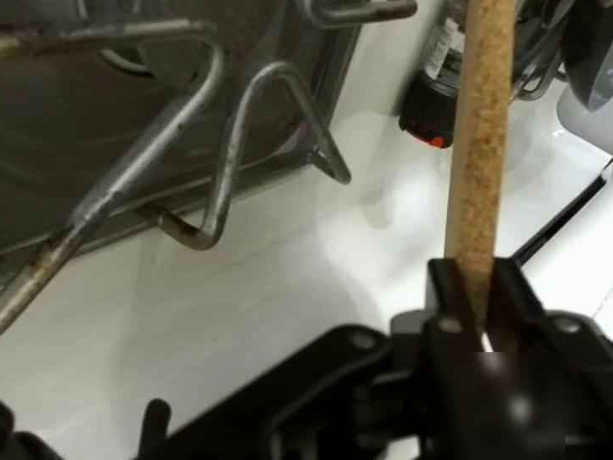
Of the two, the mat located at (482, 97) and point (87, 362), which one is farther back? point (87, 362)
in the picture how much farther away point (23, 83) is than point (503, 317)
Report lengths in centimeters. 6.1
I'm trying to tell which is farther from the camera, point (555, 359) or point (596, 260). point (596, 260)
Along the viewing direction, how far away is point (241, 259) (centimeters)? 36.7
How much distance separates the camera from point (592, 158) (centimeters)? 66.9
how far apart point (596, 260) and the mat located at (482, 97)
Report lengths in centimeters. 35.2
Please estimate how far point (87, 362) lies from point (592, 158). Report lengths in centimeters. 58.2
